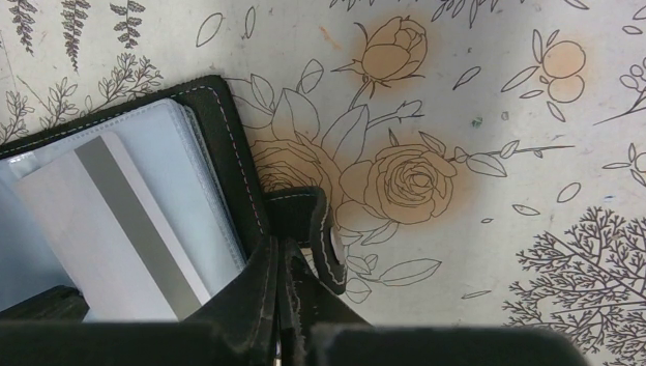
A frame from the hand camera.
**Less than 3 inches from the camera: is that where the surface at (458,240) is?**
no

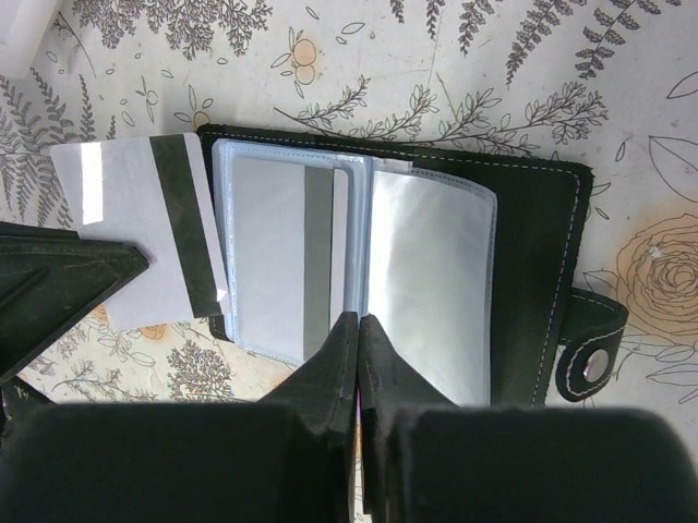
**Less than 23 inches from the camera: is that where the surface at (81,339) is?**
yes

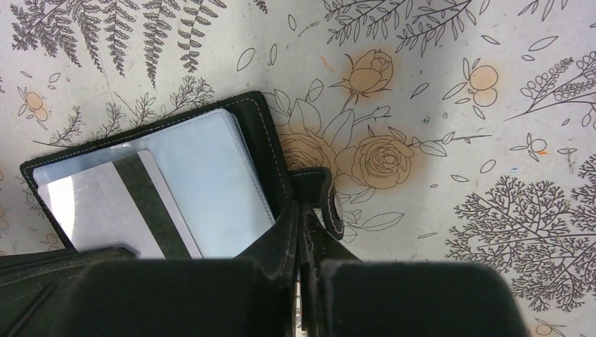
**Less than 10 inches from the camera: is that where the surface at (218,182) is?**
yes

